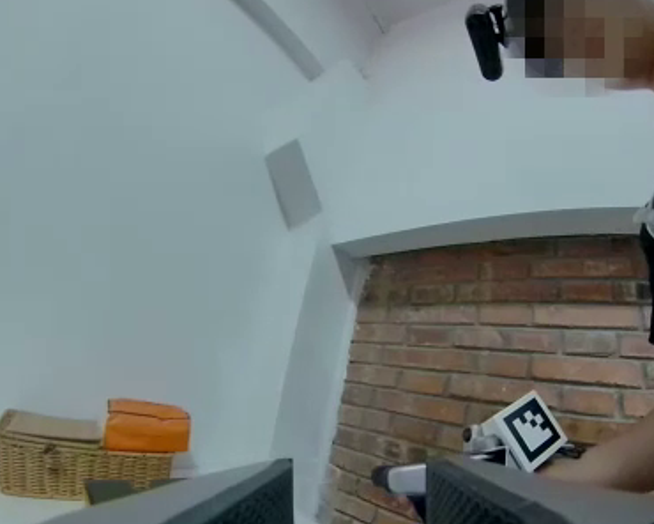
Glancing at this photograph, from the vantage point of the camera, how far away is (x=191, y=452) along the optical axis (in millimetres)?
498

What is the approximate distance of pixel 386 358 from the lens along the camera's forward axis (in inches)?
25.35

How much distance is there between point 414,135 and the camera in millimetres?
751

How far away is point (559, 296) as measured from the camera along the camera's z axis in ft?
1.471

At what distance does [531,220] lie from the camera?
465 millimetres

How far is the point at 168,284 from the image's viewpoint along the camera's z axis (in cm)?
56.9

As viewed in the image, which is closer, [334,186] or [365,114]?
[334,186]

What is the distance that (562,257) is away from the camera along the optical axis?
0.480 meters

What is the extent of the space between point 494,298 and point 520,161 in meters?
0.314

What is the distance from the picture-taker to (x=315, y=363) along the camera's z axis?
0.648 m

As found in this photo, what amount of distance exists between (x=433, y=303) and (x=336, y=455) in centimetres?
48.7

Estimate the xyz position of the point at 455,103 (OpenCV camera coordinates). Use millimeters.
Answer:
(360, -495, 731)

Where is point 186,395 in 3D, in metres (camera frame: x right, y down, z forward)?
(-0.336, 0.288, 0.536)

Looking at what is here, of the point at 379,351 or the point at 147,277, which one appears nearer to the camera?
the point at 147,277

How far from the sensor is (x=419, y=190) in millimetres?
632

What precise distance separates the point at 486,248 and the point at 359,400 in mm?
520

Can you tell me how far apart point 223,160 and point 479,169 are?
2.080 feet

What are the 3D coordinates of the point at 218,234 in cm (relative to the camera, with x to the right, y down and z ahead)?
(-27.4, -7.6, 68.3)

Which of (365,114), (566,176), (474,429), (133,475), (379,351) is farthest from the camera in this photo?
(365,114)

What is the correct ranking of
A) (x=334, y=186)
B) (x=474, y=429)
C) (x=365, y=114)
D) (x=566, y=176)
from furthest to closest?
1. (x=365, y=114)
2. (x=334, y=186)
3. (x=566, y=176)
4. (x=474, y=429)

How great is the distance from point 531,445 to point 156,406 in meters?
0.577

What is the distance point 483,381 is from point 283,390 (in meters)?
0.454

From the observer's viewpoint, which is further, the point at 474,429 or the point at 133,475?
the point at 133,475
